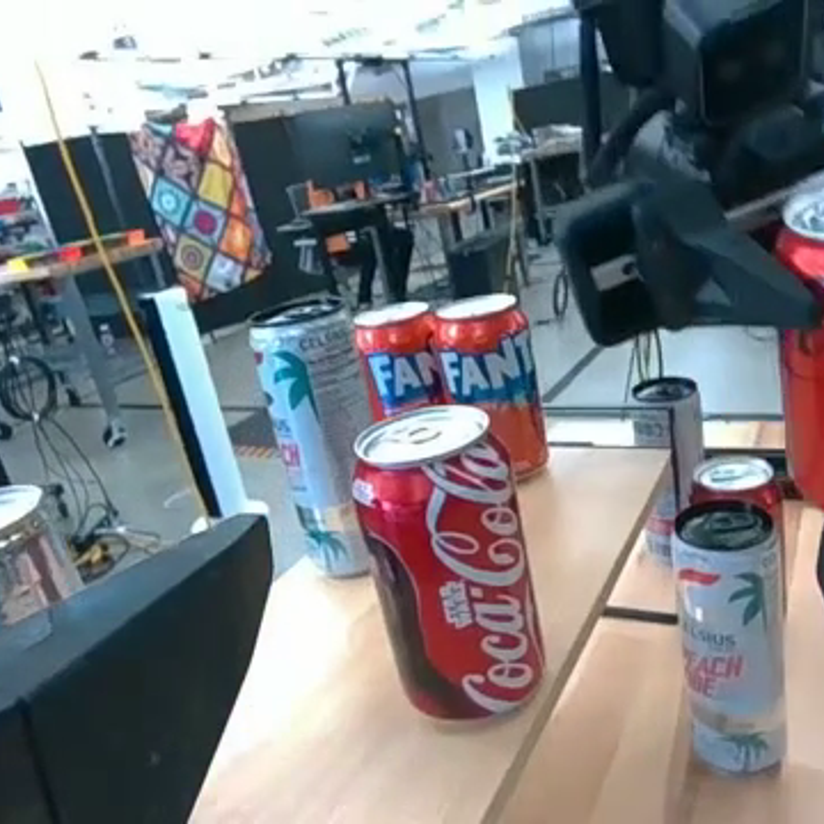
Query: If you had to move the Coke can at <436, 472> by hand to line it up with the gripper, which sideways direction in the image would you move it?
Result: right
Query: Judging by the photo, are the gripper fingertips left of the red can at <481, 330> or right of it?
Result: right
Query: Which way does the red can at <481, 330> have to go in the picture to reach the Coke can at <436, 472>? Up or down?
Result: down
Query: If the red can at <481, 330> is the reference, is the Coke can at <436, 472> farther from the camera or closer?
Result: closer
